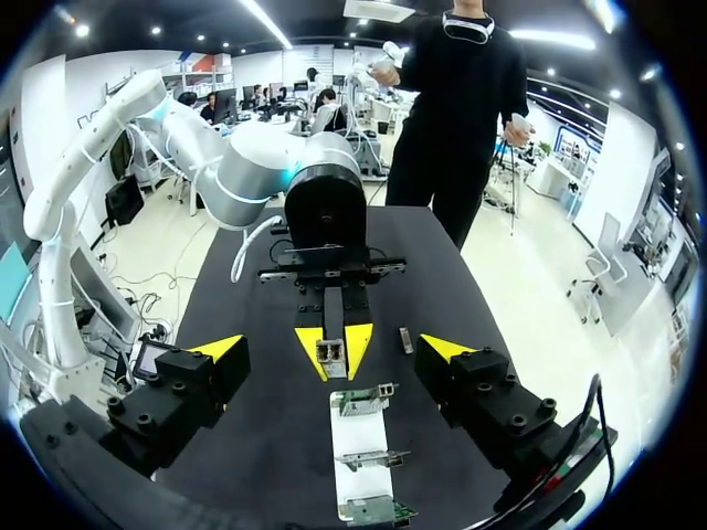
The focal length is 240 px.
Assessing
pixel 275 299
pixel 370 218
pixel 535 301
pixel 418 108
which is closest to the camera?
pixel 275 299

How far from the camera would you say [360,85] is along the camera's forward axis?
1.733 m

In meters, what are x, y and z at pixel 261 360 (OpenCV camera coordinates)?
(-0.138, 0.178, 0.363)

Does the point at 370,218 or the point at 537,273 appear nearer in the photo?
the point at 370,218

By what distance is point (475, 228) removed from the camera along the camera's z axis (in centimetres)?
207.9

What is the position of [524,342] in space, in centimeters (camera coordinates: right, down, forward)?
(125.0, 57.7, 114.9)

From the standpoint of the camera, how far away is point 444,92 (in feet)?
1.978

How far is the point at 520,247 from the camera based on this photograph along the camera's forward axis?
1892 millimetres

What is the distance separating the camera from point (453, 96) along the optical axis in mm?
595

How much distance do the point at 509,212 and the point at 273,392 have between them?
320.2cm

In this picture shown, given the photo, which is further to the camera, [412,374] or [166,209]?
[166,209]

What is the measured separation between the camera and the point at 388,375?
34.9 centimetres

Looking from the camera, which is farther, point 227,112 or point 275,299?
point 227,112

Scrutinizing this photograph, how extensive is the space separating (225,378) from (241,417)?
0.300 metres

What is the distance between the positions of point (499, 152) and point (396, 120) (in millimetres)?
2707

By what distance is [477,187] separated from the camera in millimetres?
796

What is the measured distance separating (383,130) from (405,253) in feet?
14.981

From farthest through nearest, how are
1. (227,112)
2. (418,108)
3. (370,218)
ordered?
(227,112), (418,108), (370,218)

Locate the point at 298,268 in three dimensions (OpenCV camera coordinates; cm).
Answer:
(-3.7, 0.9, 20.5)

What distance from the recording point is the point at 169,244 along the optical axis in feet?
5.753

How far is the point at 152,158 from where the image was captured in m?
2.538

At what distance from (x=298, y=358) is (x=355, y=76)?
7.326 ft

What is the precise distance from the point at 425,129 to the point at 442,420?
2.877 ft
